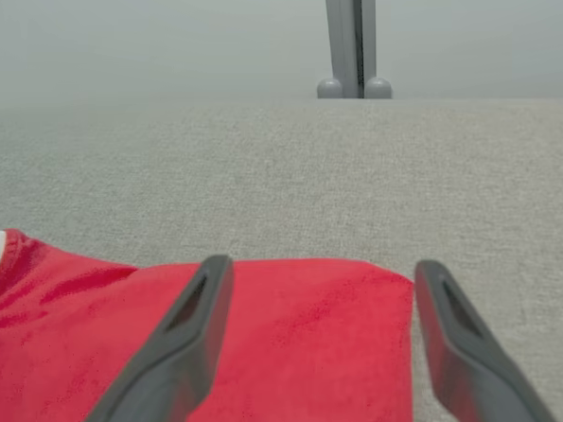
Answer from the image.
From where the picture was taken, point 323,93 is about 0.717 m away.
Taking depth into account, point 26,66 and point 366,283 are 0.840 m apart.
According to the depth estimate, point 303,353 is 0.179 m from the camera.
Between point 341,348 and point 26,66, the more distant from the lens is point 26,66.
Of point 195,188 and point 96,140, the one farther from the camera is point 96,140.
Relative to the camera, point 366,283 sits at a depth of 0.198 m.
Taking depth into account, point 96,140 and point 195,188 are 0.133 m apart.
